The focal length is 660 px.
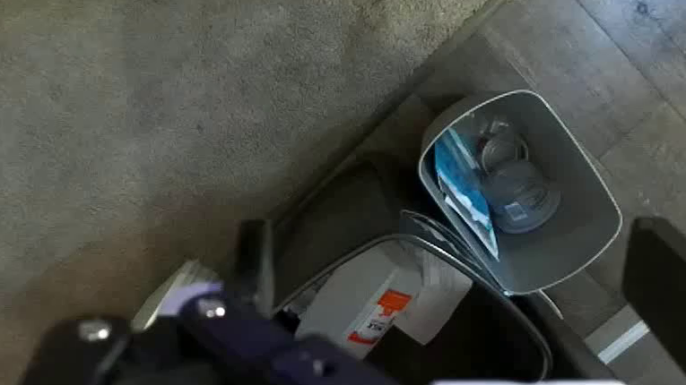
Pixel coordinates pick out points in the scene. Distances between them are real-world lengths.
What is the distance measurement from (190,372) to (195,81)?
109.5cm

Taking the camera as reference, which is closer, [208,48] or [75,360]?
[75,360]

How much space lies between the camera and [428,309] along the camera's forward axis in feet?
3.256

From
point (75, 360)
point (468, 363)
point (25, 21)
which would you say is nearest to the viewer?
point (75, 360)

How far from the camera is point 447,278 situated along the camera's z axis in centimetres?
96.9

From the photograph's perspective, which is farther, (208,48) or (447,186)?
(208,48)

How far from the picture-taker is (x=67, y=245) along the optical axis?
1.234m

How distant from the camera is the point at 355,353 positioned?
3.341 feet

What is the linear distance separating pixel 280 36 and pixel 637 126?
2.172 ft

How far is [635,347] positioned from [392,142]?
595 millimetres

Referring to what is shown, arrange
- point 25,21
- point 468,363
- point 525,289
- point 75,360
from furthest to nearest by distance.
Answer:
point 25,21 > point 525,289 > point 468,363 > point 75,360

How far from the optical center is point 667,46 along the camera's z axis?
45.56 inches

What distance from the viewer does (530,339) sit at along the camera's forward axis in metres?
0.714

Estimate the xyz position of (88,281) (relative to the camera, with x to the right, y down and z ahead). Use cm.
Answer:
(-48.8, 17.1, 125.4)

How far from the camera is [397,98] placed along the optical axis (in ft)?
3.846

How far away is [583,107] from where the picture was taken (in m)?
1.187

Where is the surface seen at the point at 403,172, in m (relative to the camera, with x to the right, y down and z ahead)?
(0.104, -0.035, 1.131)

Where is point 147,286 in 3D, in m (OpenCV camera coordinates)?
(-0.376, 0.180, 1.259)

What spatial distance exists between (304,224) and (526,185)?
386 millimetres

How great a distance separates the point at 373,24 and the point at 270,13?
179mm

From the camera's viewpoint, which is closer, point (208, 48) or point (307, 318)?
point (307, 318)

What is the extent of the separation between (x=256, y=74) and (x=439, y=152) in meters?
0.352

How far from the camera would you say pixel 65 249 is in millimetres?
1236
